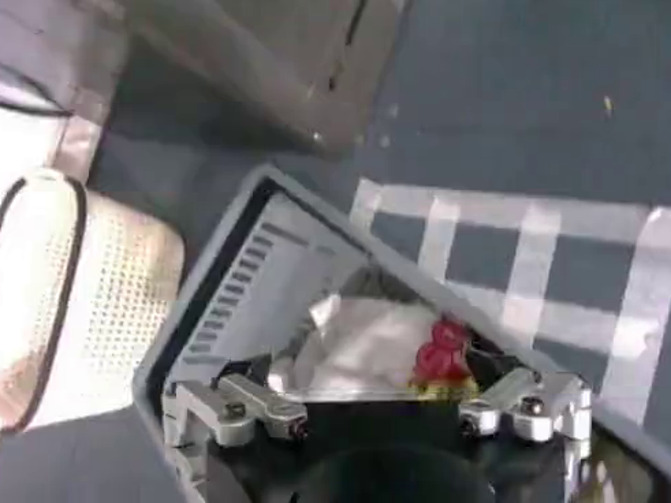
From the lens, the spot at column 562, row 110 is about 0.453 m away.
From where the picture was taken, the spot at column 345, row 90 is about 0.531 m away.
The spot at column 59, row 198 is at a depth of 0.693 m.
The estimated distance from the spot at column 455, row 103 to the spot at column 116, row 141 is 0.680 m.
